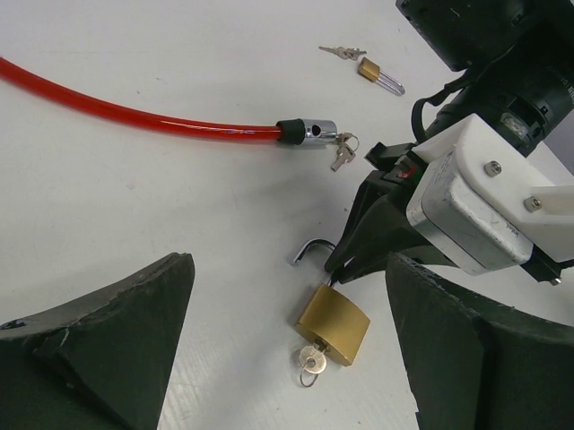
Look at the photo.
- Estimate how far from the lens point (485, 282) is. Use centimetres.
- 36.3 cm
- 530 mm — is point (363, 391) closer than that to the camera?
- Yes
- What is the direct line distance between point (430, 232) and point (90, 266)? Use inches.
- 7.7 in
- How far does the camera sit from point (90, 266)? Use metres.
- 0.217 m
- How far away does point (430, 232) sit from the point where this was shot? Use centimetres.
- 14.3 cm
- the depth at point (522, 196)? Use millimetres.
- 126 mm
